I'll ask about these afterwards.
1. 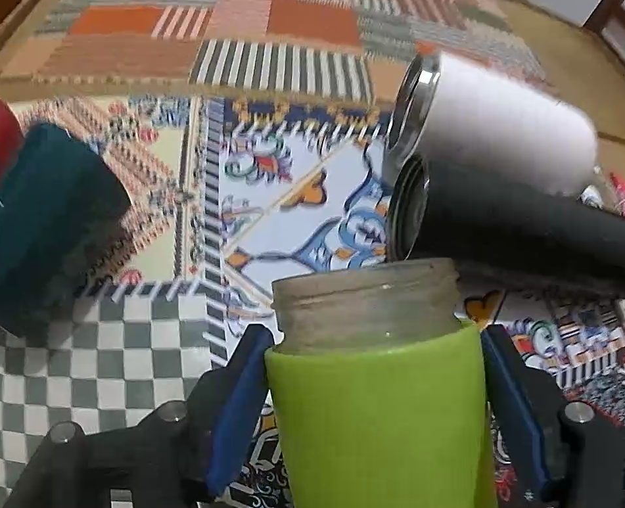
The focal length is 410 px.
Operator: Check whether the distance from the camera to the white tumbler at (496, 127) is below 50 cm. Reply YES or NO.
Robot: YES
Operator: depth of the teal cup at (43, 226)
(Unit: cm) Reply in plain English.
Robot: Looking through the camera, the teal cup at (43, 226) is about 14.4 cm away.
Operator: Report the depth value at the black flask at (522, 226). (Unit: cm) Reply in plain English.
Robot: The black flask at (522, 226) sits 18.8 cm from the camera.
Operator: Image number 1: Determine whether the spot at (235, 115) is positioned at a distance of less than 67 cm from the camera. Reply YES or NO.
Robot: YES
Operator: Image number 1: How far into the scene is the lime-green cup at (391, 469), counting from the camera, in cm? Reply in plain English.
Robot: In camera coordinates, the lime-green cup at (391, 469) has a depth of 8.2 cm.
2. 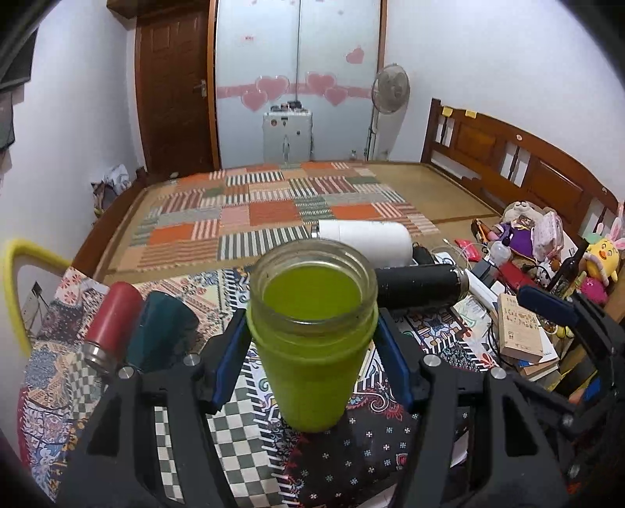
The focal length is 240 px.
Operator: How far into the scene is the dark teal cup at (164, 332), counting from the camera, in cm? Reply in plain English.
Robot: The distance from the camera to the dark teal cup at (164, 332) is 20.0 cm.
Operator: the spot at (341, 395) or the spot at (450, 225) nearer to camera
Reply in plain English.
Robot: Out of the spot at (341, 395) and the spot at (450, 225), closest to the camera is the spot at (341, 395).
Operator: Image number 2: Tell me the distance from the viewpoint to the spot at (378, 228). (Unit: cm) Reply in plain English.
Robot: Relative to the camera, the spot at (378, 228) sits at a depth of 31.3 cm.
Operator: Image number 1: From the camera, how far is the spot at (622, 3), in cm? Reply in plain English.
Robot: Looking through the camera, the spot at (622, 3) is about 99.1 cm away.
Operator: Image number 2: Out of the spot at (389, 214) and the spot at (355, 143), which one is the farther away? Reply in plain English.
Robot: Between the spot at (355, 143) and the spot at (389, 214), the one that lies farther from the camera is the spot at (355, 143).
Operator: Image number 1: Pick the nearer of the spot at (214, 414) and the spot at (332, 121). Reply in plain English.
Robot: Between the spot at (332, 121) and the spot at (214, 414), the nearer to the camera turns out to be the spot at (214, 414).
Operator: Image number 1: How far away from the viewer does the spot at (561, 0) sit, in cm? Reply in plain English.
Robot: Seen from the camera, the spot at (561, 0) lies at a depth of 134.0 cm.
